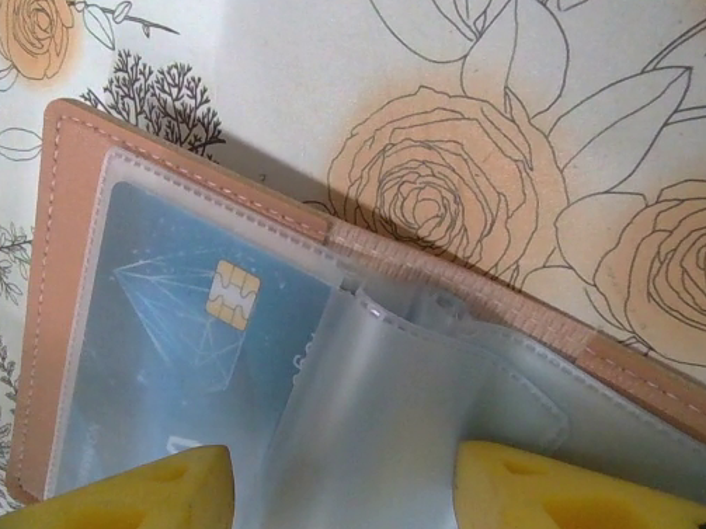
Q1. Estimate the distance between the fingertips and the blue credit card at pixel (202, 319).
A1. 3.7cm.

